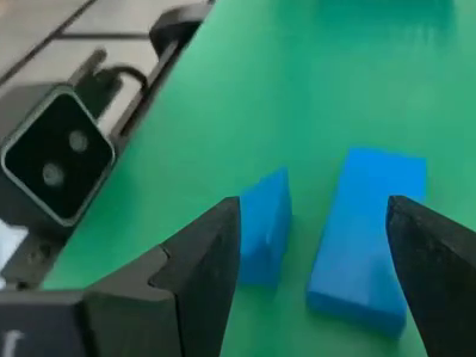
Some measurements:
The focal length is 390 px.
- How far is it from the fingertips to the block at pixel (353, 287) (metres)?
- 0.026 m
